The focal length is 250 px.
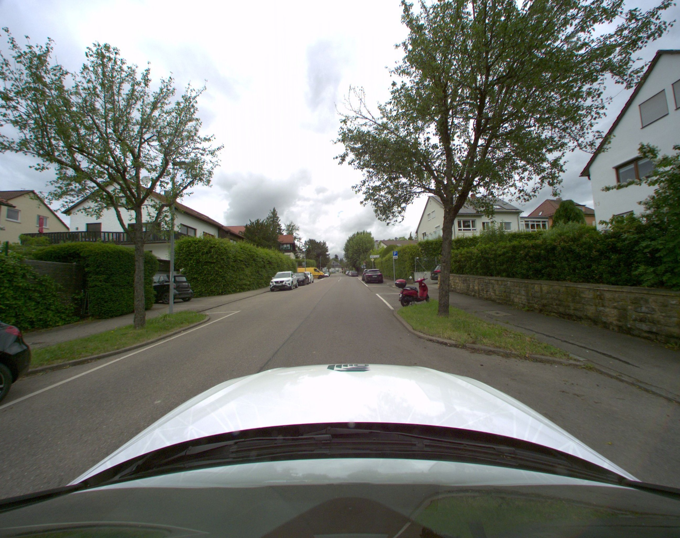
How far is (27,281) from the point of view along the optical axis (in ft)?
24.5

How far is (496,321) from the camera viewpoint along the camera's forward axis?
21.9 feet

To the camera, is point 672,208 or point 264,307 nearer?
point 672,208

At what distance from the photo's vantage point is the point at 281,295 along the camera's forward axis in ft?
52.0

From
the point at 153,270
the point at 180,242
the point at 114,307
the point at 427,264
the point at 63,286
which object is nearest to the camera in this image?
the point at 63,286

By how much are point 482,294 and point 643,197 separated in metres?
6.40

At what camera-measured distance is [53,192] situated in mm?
7116

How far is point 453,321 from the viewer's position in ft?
21.2

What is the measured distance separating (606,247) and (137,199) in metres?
12.0

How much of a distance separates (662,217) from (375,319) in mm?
6272

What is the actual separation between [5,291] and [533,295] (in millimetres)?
14819

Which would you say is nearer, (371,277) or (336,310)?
(336,310)

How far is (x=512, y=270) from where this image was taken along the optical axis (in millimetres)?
8935

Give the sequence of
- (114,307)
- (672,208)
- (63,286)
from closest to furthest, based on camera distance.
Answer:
1. (672,208)
2. (63,286)
3. (114,307)

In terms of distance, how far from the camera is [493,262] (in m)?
9.99

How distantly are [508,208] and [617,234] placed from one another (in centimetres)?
3898

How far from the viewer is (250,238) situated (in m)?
54.4

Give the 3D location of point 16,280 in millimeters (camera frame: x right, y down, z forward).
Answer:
(-9190, 352, 7114)

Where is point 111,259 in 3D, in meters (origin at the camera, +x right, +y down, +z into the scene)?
(-8.58, -0.28, 9.34)

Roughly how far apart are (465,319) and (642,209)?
4239mm

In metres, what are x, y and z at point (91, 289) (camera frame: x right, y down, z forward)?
(-8.95, 0.75, 9.01)

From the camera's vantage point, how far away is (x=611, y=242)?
5.52 meters

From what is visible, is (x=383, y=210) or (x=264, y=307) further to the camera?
(x=264, y=307)
